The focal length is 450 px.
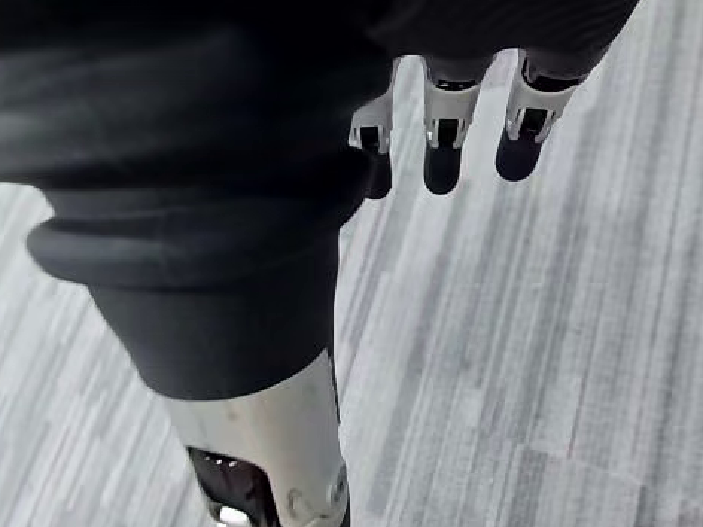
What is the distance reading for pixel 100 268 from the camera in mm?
51

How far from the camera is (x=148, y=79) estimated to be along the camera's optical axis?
0.043 m

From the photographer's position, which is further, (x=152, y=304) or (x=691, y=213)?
(x=691, y=213)

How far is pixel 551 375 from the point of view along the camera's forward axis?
531 millimetres

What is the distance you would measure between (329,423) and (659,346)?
54.5 cm

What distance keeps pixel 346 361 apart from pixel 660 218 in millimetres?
469

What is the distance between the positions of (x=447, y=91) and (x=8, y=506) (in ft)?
3.796

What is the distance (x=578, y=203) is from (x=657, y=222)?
0.095 m

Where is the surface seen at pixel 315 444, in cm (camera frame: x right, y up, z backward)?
(-0.5, -2.7, -6.7)

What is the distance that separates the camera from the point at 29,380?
0.961 meters

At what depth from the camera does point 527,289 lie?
0.584m

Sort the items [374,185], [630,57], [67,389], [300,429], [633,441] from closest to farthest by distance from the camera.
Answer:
[300,429]
[374,185]
[633,441]
[630,57]
[67,389]

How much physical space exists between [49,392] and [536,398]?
36.25 inches

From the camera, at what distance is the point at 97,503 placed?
78.9 cm

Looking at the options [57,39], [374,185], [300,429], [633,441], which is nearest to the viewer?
[57,39]

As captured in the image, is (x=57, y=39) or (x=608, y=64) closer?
(x=57, y=39)

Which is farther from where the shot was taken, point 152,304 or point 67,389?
point 67,389

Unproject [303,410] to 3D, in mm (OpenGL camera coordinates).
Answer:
(-7, -21, -63)

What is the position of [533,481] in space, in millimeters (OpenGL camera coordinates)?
(211, -252, -502)

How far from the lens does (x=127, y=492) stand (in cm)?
76.3

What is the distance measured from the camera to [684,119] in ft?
1.799

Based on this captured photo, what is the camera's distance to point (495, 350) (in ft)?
1.897
